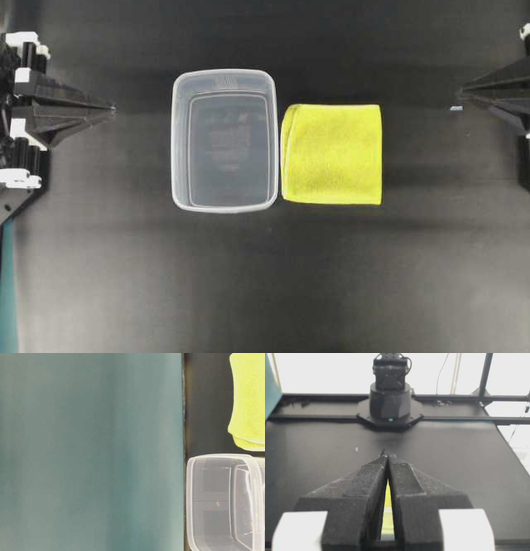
how far away is point <282, 420> from the camera in this shot
[mm] Number only.
741
What's the depth of point <324, 420> in this frame? [mm] Number only.
738
Report the depth value at point <474, 399>. [mm] Number only.
877
